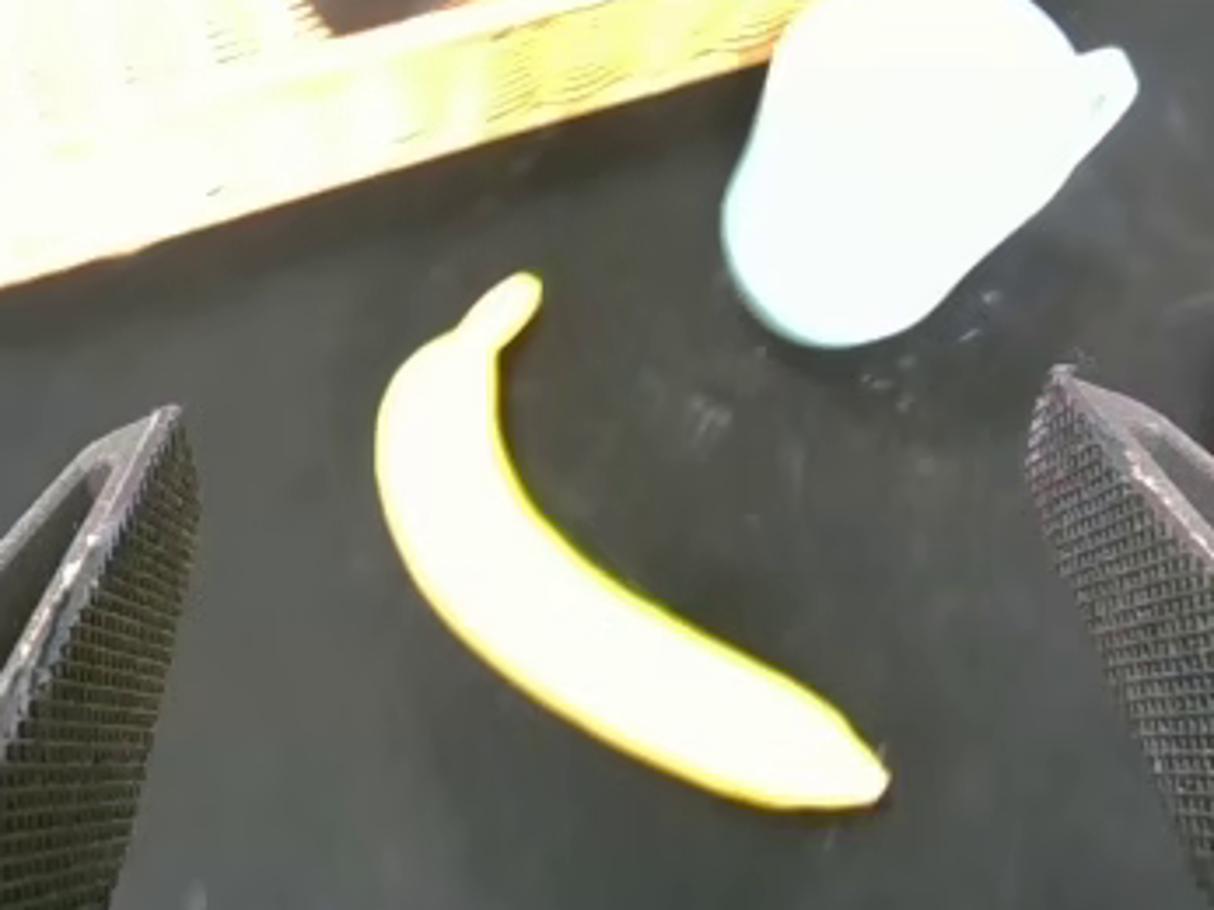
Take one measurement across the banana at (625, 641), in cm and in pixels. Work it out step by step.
Real size ≈ 16.0 cm
Edges: (419, 351), (740, 802)
Apparent size = √((740 − 419)² + (802 − 351)²) = 554 px
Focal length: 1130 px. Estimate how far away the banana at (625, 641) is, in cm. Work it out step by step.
Depth = focal length × real size / apparent size = 1130 × 16.0 / 554 = 32.6 cm
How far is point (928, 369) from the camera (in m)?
0.37
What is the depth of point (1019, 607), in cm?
34.5
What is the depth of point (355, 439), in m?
0.35
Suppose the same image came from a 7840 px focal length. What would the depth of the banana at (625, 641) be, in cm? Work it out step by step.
Depth = focal length × real size / apparent size = 7840 × 16.0 / 554 = 226.4 cm
